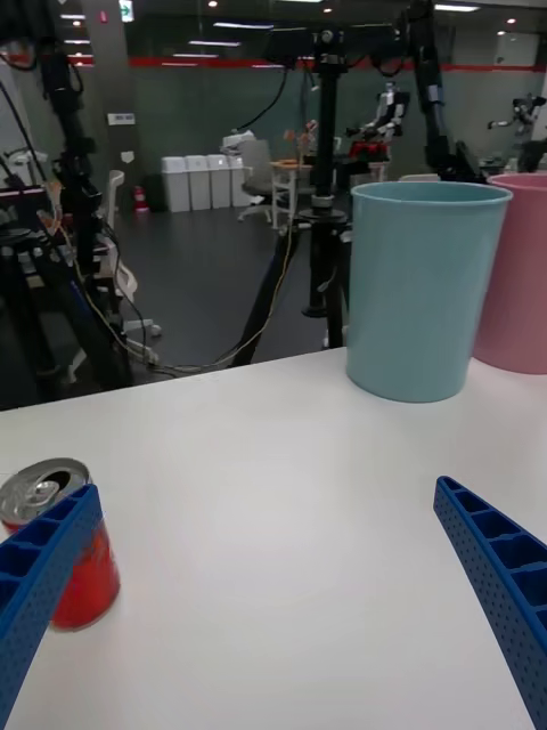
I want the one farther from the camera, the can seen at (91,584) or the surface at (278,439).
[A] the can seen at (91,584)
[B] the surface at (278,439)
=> B
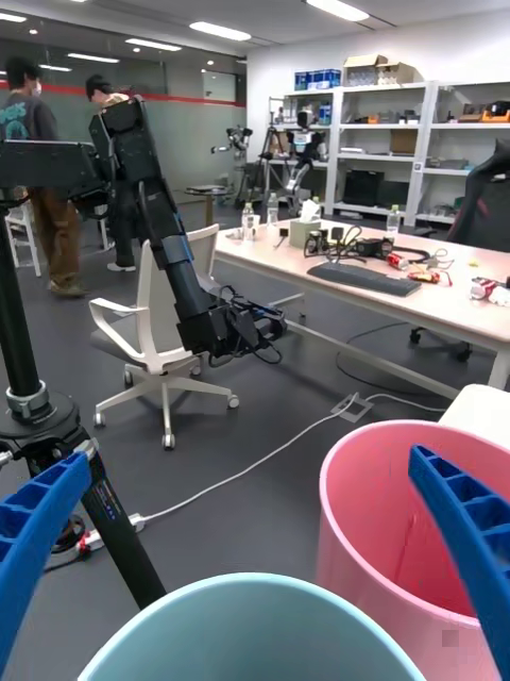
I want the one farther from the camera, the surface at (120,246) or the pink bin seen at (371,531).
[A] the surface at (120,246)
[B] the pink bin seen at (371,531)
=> A
